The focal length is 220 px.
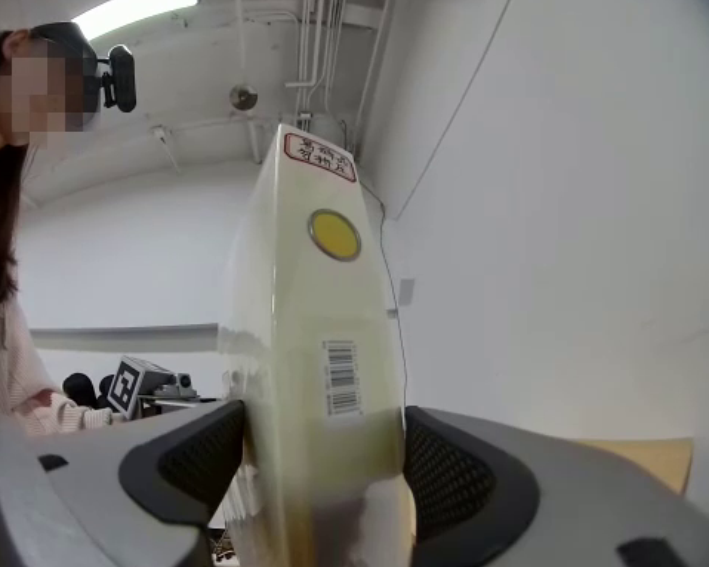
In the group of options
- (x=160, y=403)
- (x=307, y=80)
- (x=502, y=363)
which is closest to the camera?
(x=160, y=403)

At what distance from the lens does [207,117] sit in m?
1.179

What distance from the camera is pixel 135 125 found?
37.71 inches

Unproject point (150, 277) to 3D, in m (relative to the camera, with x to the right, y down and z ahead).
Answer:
(-1.286, -0.042, 1.074)

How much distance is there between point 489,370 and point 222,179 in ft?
6.755

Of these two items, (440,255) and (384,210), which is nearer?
(440,255)

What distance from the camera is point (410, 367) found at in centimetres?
137.7

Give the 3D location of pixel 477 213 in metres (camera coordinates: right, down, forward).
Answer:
(0.513, -0.285, 0.871)

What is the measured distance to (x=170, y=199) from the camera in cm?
130.0

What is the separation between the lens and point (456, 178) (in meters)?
0.948

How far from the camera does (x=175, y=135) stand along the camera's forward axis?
1179mm

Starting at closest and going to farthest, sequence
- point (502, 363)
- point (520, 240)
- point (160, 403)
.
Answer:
point (160, 403)
point (520, 240)
point (502, 363)

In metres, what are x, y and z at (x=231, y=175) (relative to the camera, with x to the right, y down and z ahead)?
(-0.948, -0.869, 1.503)

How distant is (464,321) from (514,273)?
32.9 centimetres

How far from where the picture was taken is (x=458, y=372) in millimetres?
1003

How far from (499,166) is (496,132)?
0.133 m

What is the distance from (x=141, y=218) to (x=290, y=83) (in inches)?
57.03

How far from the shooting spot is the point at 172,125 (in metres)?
1.106

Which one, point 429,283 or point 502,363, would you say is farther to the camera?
point 429,283

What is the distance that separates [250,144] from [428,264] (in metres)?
1.594

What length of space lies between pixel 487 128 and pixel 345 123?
1.167 meters

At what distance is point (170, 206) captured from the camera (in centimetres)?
128.1

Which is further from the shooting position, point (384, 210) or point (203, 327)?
point (384, 210)
